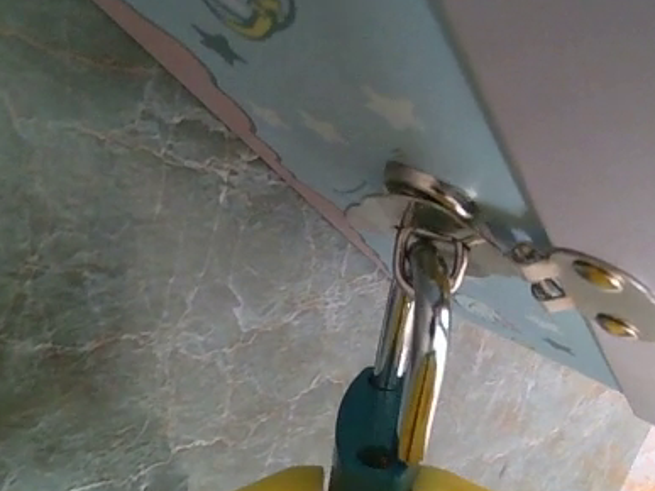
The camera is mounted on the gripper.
Prompt: What's the camera's distance to the shackle at pixel (405, 315)? [m] Number only.
Response: 0.079

Prompt: Distance of the spot at pixel (132, 85) from camera < 0.06m?
Response: No

Prompt: Measure the straight-line distance from the spot at pixel (141, 63) to the shackle at pixel (405, 315). [m] Number only.
Response: 0.049

Prompt: Tell me which of the spot at pixel (17, 46) and the spot at pixel (537, 398) sits nearer to the lens.
Response: spot at pixel (17, 46)

Prompt: Say how far the spot at pixel (132, 85) is from the spot at pixel (185, 146). [m] Number only.
Response: 0.013

